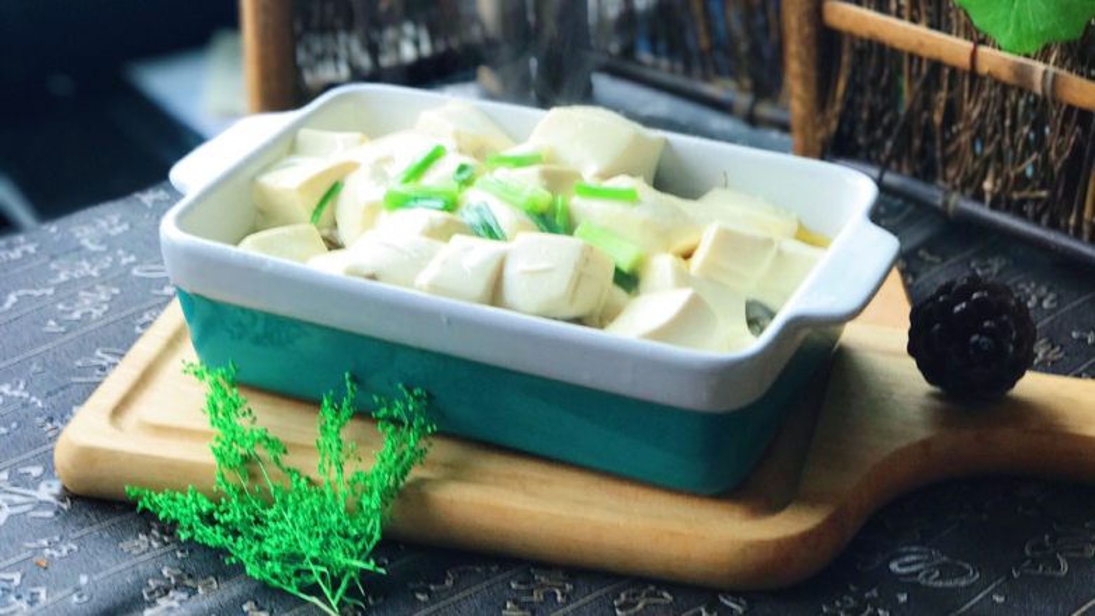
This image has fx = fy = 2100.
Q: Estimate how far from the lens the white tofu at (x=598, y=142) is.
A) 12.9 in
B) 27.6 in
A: B
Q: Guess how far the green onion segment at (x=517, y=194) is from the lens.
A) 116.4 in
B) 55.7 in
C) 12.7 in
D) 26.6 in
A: D
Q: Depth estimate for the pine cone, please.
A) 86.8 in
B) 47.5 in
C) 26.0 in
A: C
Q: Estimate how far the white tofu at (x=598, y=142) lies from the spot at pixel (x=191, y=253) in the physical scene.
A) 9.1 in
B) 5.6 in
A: B
